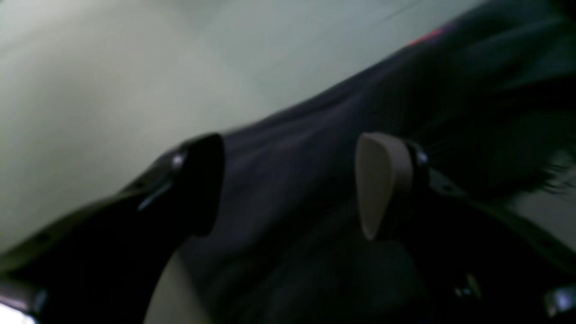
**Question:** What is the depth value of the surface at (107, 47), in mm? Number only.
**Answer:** 256

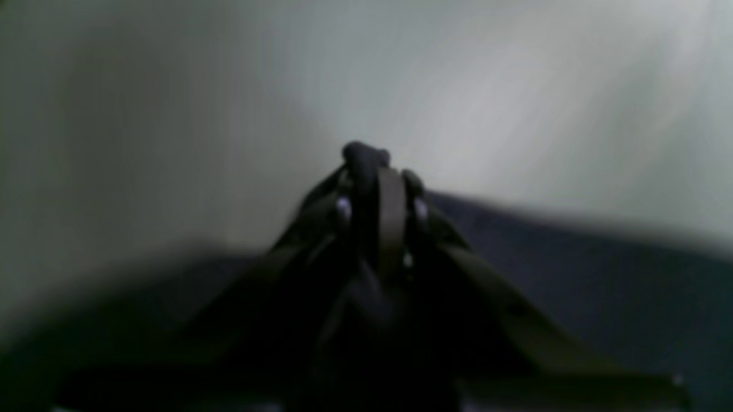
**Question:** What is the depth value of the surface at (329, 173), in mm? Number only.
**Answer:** 154

